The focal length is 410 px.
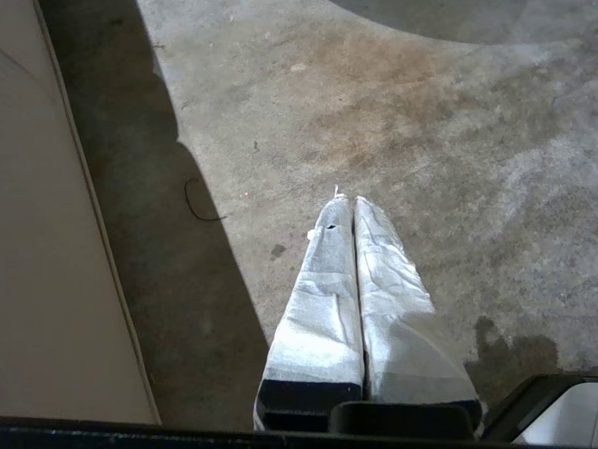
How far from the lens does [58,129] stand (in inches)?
21.14

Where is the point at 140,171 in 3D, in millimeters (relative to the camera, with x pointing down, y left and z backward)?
(-94, 280, -723)

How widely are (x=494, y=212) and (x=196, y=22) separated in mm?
657

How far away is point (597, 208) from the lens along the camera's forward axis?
64.0cm

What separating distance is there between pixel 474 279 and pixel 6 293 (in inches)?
23.40

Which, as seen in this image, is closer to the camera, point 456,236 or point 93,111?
point 456,236

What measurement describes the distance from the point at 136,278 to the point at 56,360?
347 millimetres

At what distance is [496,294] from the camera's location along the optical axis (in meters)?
0.62

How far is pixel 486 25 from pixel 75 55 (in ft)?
2.59

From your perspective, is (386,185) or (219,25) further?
(219,25)

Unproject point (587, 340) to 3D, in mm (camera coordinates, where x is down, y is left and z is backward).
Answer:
(176, -439, -592)

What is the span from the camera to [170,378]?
2.062ft

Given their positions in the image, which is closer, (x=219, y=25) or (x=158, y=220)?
(x=158, y=220)

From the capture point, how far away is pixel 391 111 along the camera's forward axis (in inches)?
28.03

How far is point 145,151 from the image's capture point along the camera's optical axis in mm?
733

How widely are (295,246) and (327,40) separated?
1.303ft

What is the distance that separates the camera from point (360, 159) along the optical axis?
0.69 m

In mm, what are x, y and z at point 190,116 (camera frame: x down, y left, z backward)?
(-197, 197, -743)

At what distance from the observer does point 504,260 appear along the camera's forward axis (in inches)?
24.86

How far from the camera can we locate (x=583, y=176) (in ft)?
2.15

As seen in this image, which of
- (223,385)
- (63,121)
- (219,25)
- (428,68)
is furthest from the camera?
(219,25)

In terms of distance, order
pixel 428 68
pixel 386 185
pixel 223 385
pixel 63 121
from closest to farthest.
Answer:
1. pixel 63 121
2. pixel 223 385
3. pixel 386 185
4. pixel 428 68

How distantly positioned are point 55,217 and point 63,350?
0.15 m
